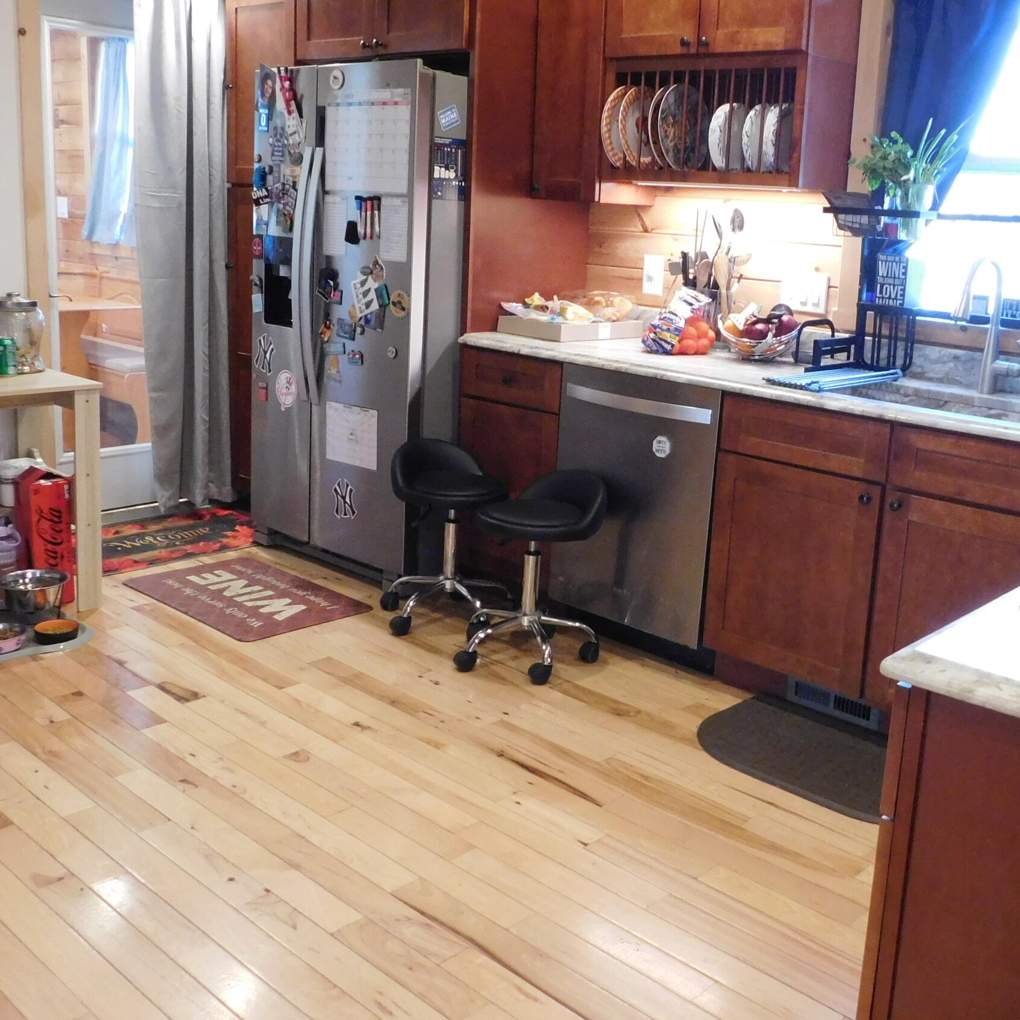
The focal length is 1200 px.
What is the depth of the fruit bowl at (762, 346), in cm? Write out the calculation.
Edge pixels: (717, 327), (799, 333)
True span ≈ 25.8 cm
Apparent span = √((799 − 717)² + (333 − 327)²) = 82 px
Distance from the camera = focal length × true span / apparent span = 1200 × 25.8 / 82 = 377.6 cm
